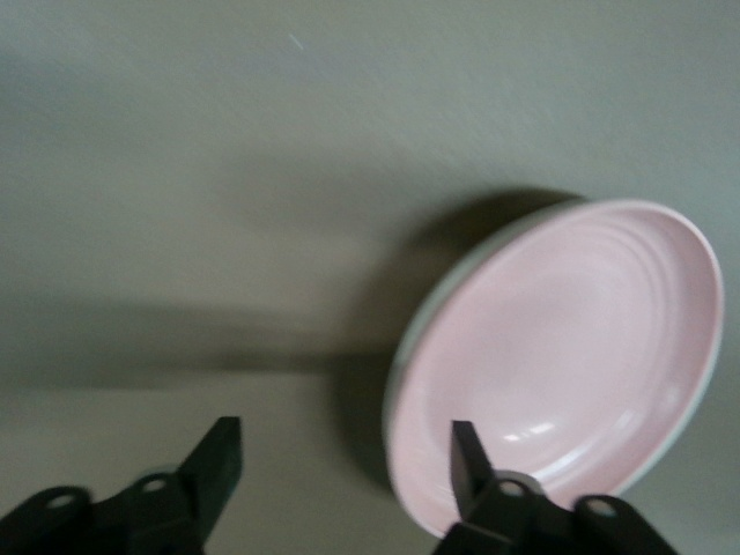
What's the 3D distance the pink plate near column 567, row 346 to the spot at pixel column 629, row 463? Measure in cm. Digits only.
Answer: 8.6
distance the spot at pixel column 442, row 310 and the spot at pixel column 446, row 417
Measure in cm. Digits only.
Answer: 7.2
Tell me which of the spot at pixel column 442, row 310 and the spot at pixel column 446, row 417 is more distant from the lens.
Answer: spot at pixel column 446, row 417
